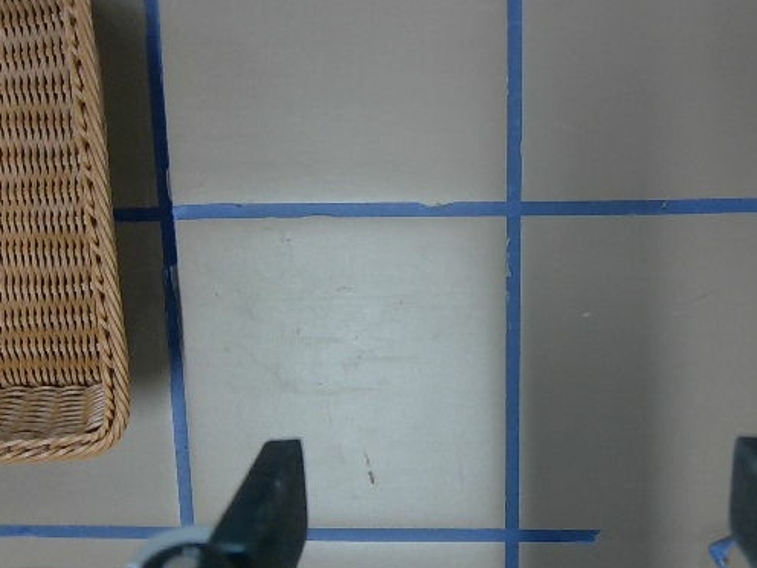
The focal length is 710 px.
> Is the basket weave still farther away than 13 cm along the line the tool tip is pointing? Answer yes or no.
yes
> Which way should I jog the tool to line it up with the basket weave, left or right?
left
